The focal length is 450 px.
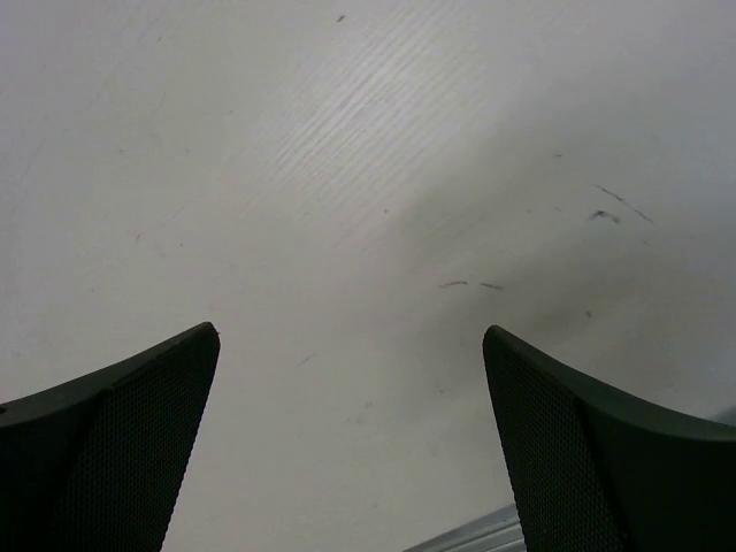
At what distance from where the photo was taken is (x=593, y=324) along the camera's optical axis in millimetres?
246

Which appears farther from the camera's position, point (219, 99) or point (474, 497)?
point (474, 497)

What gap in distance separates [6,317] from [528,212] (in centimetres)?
42.4

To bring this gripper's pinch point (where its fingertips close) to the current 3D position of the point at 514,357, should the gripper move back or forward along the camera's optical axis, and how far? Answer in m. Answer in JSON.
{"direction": "back", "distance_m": 0.031}

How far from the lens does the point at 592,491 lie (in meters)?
0.078

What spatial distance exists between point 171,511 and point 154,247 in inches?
9.36

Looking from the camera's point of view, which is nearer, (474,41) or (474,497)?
(474,41)

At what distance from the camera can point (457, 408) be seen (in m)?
0.283

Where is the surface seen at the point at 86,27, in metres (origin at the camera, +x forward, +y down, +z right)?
(0.288, -0.165, -0.182)

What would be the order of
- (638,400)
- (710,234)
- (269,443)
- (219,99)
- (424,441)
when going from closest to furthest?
(638,400), (710,234), (219,99), (424,441), (269,443)

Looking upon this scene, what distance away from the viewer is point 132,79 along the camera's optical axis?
28.8 centimetres

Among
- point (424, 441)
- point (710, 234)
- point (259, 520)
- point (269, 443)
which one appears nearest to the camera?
point (710, 234)

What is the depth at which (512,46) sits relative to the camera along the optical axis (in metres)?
0.223

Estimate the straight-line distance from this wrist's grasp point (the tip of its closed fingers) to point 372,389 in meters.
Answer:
0.156

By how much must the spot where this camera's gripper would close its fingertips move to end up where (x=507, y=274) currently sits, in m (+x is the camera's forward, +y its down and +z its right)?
(0.103, -0.021, 0.084)

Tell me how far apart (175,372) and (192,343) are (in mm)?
13

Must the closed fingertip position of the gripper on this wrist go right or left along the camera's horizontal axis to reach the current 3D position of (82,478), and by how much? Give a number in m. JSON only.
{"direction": "left", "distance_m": 0.045}

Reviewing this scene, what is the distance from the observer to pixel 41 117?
31.6 centimetres

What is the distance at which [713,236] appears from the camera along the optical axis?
22.0cm

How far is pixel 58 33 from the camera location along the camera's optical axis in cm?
29.4

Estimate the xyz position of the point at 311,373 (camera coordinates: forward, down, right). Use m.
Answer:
(0.306, 0.061, -0.039)

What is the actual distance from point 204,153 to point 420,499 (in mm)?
272

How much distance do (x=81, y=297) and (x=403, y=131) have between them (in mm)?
280

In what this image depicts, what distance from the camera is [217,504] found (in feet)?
1.198

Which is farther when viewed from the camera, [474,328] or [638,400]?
[474,328]

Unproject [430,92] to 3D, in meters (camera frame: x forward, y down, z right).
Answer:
(0.240, -0.102, 0.033)

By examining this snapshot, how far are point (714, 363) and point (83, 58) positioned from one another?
0.421 meters
